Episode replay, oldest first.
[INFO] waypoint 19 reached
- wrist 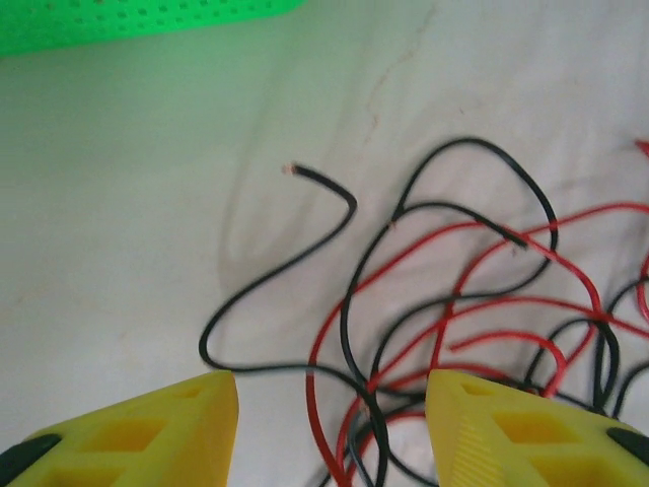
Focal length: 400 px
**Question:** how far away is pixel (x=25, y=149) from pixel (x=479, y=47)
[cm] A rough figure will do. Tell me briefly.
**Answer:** I'd say 21 cm.

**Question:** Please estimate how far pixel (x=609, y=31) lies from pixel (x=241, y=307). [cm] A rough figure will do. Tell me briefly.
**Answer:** Roughly 23 cm in a straight line.

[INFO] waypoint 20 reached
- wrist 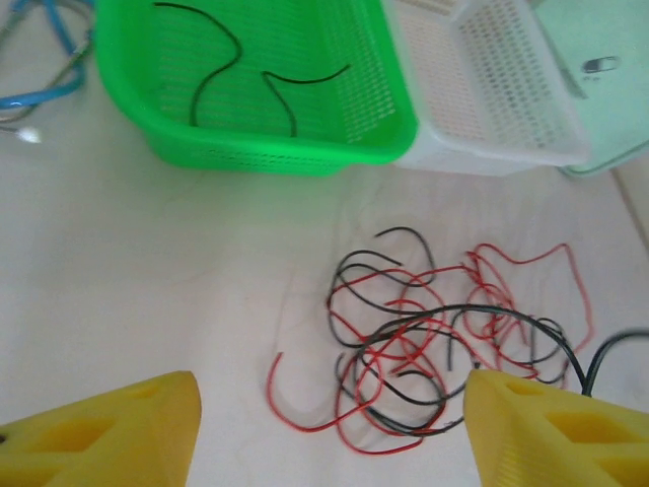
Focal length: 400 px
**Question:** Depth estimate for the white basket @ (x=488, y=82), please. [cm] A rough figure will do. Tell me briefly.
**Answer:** Estimated at 58 cm.

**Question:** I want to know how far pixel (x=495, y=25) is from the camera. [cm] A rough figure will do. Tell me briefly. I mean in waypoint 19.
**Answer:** About 20 cm from the camera.

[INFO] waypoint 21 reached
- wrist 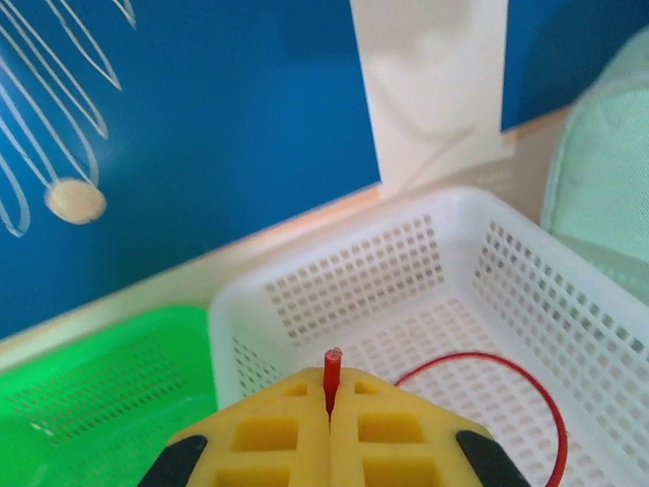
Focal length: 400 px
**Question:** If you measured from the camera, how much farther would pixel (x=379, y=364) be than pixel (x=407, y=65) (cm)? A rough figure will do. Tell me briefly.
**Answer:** 6 cm, approximately.

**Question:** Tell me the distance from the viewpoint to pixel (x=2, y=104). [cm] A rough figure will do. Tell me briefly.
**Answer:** About 23 cm from the camera.

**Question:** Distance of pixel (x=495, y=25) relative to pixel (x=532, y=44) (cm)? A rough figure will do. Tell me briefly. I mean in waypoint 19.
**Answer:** Best guess: 2 cm.

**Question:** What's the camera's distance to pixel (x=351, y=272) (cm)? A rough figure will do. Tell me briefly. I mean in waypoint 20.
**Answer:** Roughly 40 cm from the viewpoint.

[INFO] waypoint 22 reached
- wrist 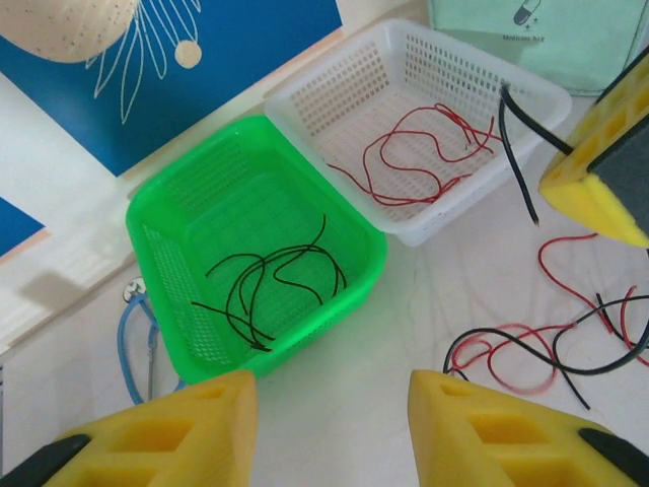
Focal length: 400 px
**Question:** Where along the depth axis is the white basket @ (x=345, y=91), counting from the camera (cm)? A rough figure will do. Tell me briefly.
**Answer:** Roughly 65 cm from the viewpoint.

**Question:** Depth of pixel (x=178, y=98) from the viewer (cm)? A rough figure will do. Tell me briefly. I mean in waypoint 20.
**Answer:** The camera is 38 cm from pixel (x=178, y=98).

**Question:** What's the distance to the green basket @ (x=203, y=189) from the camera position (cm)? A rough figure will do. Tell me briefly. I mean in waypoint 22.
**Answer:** Looks like 64 cm.

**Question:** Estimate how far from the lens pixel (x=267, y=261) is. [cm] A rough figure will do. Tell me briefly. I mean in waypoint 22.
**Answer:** The depth is 56 cm.

